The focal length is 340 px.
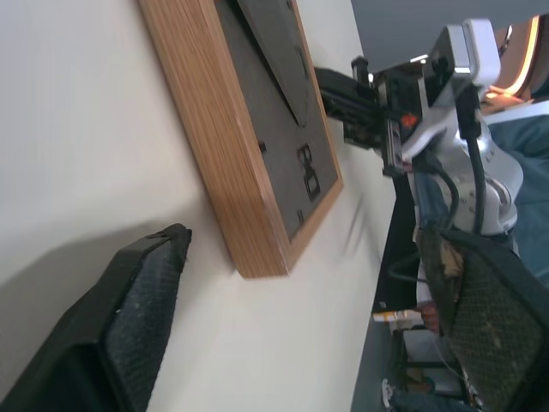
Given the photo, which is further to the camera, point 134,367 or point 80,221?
point 80,221

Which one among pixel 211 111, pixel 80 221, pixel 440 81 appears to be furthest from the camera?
pixel 440 81

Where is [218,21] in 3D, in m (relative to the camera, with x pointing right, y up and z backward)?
(-0.019, 0.063, -0.113)

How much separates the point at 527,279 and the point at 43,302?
4.03 inches

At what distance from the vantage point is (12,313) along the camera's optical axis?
0.230 feet

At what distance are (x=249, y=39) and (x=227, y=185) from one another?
0.060 meters

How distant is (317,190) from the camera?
0.183 meters

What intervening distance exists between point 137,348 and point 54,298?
27mm

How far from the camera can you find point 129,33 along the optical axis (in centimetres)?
11.0

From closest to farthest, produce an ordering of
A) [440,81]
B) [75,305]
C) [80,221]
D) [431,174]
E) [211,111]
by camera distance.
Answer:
1. [75,305]
2. [80,221]
3. [211,111]
4. [440,81]
5. [431,174]

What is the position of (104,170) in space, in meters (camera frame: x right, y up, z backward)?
(-0.047, 0.010, -0.094)

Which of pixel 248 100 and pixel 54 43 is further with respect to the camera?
pixel 248 100

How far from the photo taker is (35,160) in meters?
0.078

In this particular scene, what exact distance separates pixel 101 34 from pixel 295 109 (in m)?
0.090

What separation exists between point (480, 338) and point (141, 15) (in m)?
0.139

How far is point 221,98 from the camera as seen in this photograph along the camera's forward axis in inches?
4.46

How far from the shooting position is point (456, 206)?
29.4cm

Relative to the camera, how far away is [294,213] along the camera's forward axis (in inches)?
5.70

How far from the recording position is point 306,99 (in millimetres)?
185

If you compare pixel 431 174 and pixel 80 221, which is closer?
pixel 80 221

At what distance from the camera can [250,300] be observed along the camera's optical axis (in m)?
0.153

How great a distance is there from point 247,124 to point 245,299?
76 mm

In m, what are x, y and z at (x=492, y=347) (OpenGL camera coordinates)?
(0.044, -0.028, -0.068)
